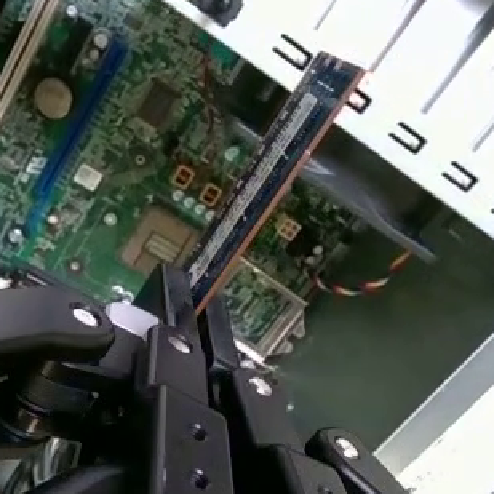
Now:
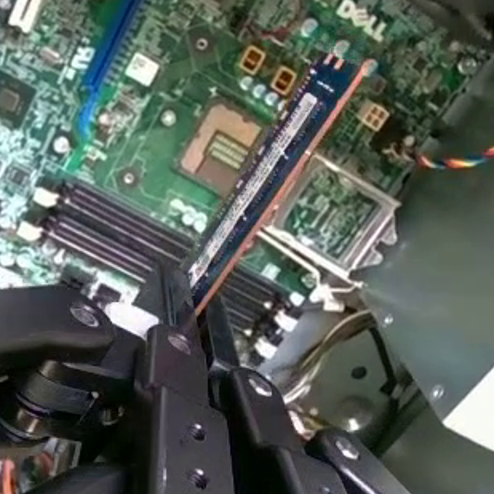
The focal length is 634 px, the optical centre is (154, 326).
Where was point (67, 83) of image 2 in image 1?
[22, 185]
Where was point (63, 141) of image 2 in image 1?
[17, 232]
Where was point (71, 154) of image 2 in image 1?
[24, 243]
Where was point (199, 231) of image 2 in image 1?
hidden
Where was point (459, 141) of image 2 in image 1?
[361, 253]
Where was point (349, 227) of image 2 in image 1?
[269, 315]
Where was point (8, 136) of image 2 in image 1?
out of view
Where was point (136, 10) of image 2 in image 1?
[84, 129]
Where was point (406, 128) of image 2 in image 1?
[317, 237]
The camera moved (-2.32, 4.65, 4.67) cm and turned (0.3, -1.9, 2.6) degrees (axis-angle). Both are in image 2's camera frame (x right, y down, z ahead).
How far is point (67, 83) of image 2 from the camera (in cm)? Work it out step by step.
Same point in image 1: (22, 185)
Lens distortion: small
Without the rotation = (22, 185) rotated by (-0.3, 1.9, -2.6) degrees = (38, 195)
Parallax in y = 195 - 83 = 112 px
Pixels from centre = 195 - 326 = -131 px
Depth = (focal length * move down - pixels from centre * move ahead) / parallax = (634 * 4.65 - (-131) * 4.67) / 112 = (2948.1 - (-611.77)) / 112 = 3559.87 / 112 = 31.8 cm
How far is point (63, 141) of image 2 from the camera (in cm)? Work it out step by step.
Same point in image 1: (17, 232)
Lens distortion: small
Without the rotation = (17, 232) rotated by (-0.3, 1.9, -2.6) degrees = (35, 242)
Parallax in y = 242 - 141 = 101 px
Pixels from centre = 242 - 326 = -84 px
Depth = (focal length * move down - pixels from centre * move ahead) / parallax = (634 * 4.65 - (-84) * 4.67) / 101 = (2948.1 - (-392.28)) / 101 = 3340.38 / 101 = 33.1 cm
